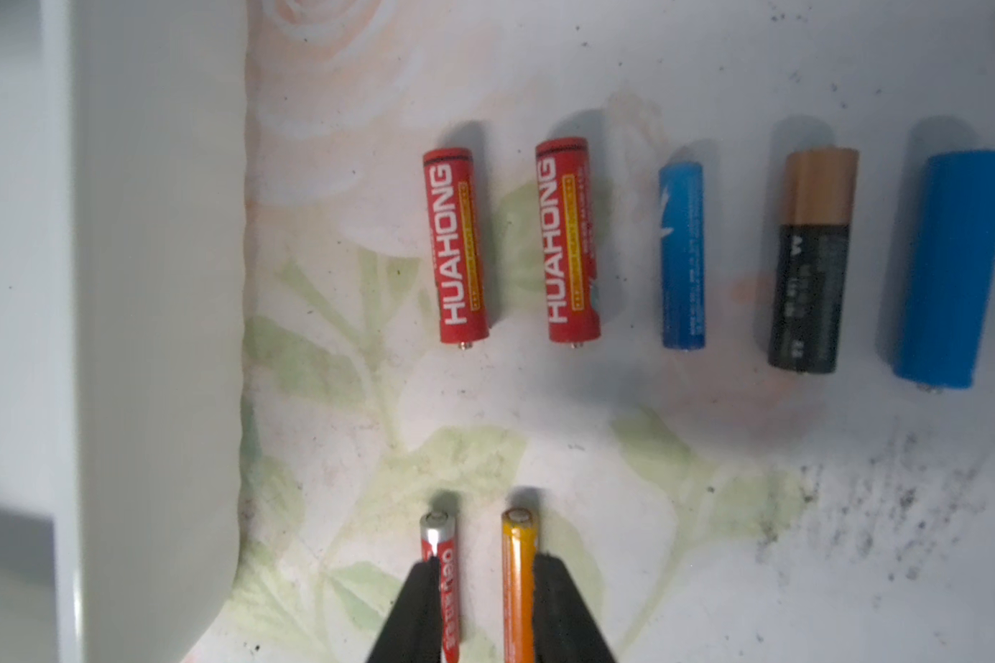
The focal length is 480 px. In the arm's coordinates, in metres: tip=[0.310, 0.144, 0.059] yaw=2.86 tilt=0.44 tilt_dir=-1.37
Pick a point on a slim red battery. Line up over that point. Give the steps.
Slim red battery: pixel (437, 525)
Going straight down, the gripper lands at: (507, 472)
Offset right in the image ≈ -0.019 m
Offset up in the image ≈ -0.013 m
Image right, in the arm's axes = (cos(yaw), sin(yaw)) = (cos(2.86), sin(2.86)) = (-0.961, 0.278)
Image up, in the arm's axes = (-sin(yaw), cos(yaw)) = (-0.278, -0.961)
Move = offset right × image right + offset up × image up = -0.019 × (-0.961, 0.278) + (-0.013) × (-0.278, -0.961) = (0.022, 0.007) m
Target = tip + move = (0.310, 0.144) + (0.022, 0.007) = (0.332, 0.151) m
Distance to move = √(0.022² + 0.007²) = 0.023 m
Lined up to begin with (within 0.02 m)? 0.023 ≥ 0.02, so no
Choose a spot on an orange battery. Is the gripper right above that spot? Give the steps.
Orange battery: pixel (519, 522)
Going straight down, the gripper lands at: (507, 472)
Offset right in the image ≈ 0.004 m
Offset up in the image ≈ -0.010 m
Image right, in the arm's axes = (cos(yaw), sin(yaw)) = (cos(2.86), sin(2.86)) = (-0.961, 0.278)
Image up, in the arm's axes = (-sin(yaw), cos(yaw)) = (-0.278, -0.961)
Move = offset right × image right + offset up × image up = 0.004 × (-0.961, 0.278) + (-0.010) × (-0.278, -0.961) = (-0.001, 0.011) m
Target = tip + move = (0.310, 0.144) + (-0.001, 0.011) = (0.309, 0.155) m
Distance to move = √((-0.001)² + 0.011²) = 0.011 m
Lined up (within 0.02 m)? 0.011 < 0.02, so yes
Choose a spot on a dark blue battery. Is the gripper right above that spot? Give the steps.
Dark blue battery: pixel (681, 177)
Going straight down, the gripper lands at: (507, 472)
Offset right in the image ≈ 0.042 m
Offset up in the image ≈ 0.077 m
Image right, in the arm's axes = (cos(yaw), sin(yaw)) = (cos(2.86), sin(2.86)) = (-0.961, 0.278)
Image up, in the arm's axes = (-sin(yaw), cos(yaw)) = (-0.278, -0.961)
Move = offset right × image right + offset up × image up = 0.042 × (-0.961, 0.278) + 0.077 × (-0.278, -0.961) = (-0.062, -0.062) m
Target = tip + move = (0.310, 0.144) + (-0.062, -0.062) = (0.248, 0.082) m
Distance to move = √((-0.062)² + (-0.062)²) = 0.088 m
Lined up (within 0.02 m)? 0.088 ≥ 0.02, so no
